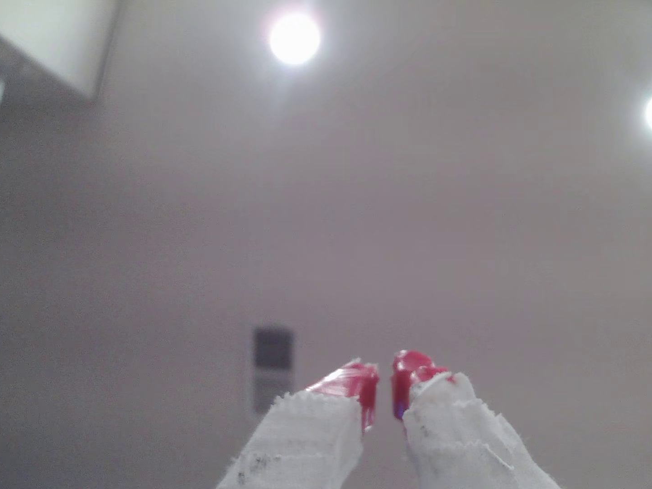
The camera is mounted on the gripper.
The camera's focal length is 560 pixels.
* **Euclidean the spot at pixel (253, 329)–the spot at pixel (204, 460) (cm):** 23
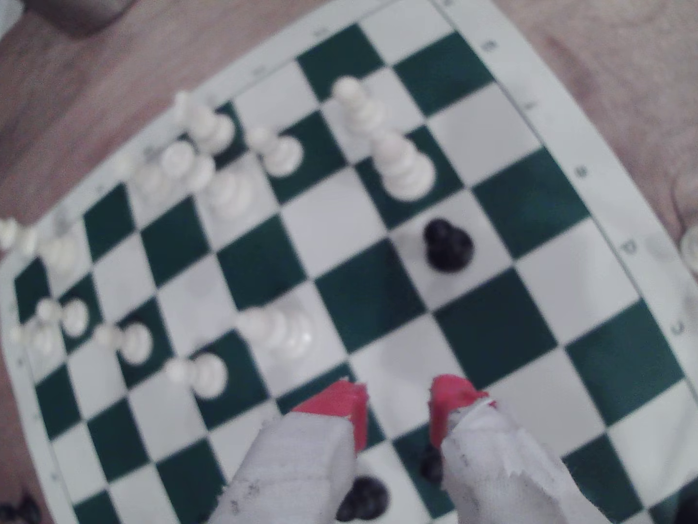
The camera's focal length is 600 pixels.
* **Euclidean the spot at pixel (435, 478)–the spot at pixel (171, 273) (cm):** 16
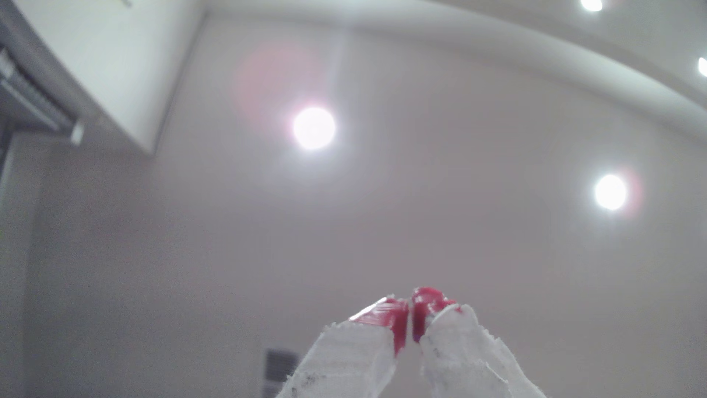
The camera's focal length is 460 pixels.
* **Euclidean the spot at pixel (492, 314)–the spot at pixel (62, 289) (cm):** 91
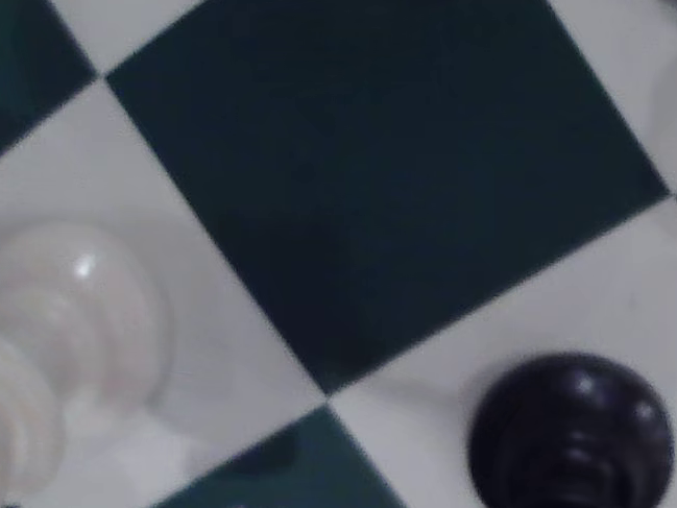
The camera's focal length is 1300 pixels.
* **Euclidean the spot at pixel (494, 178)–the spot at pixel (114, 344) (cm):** 4
